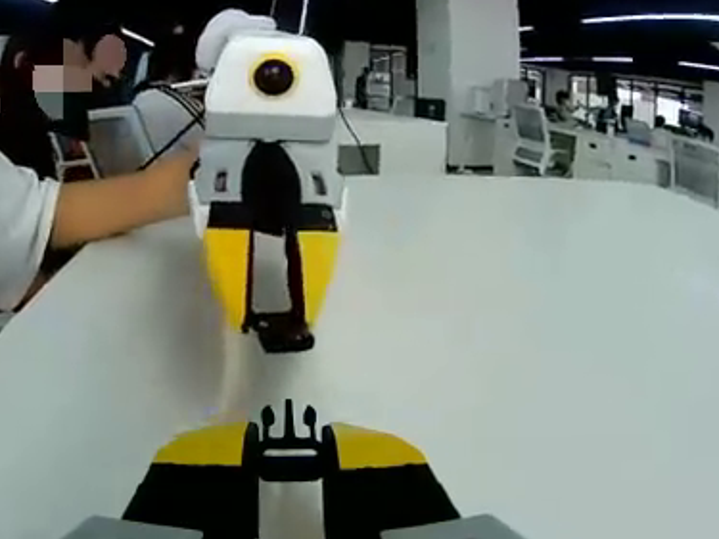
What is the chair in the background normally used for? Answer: It is normally used for sitting on.
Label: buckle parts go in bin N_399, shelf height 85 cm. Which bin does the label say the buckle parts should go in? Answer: The label says they should go in bin N_399.
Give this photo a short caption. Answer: Two grippers holding black buckle parts
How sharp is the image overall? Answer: The image is somewhat soft and blurry, especially in the background.
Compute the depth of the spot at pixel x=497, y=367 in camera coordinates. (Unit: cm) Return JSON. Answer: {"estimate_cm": 21}
